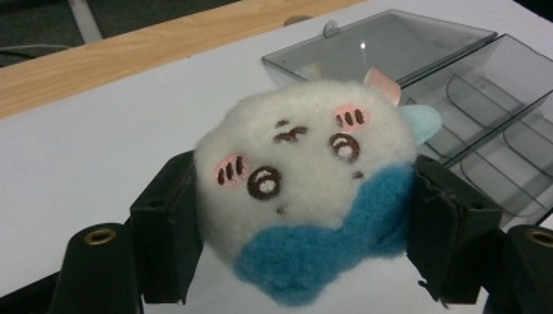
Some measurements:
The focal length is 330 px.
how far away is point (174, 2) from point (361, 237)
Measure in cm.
173.6 cm
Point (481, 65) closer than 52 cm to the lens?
yes
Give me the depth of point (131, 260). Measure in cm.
6.2 cm
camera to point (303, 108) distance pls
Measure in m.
0.075 m
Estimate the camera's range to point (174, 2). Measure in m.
1.559 m
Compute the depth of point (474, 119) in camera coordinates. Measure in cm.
29.4 cm
